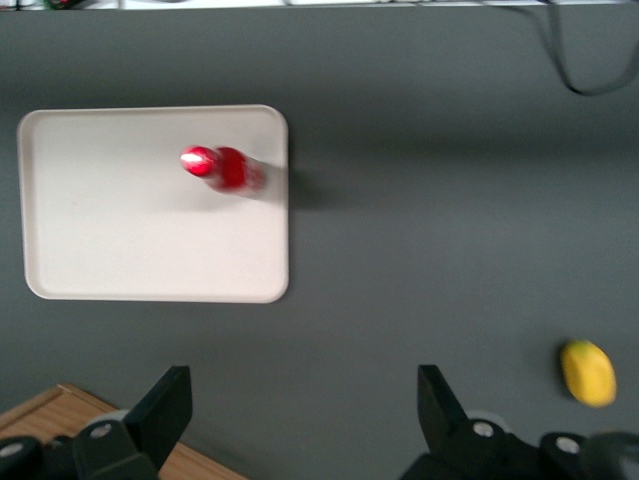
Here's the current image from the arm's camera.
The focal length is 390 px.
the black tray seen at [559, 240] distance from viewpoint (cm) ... not in this picture
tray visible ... yes
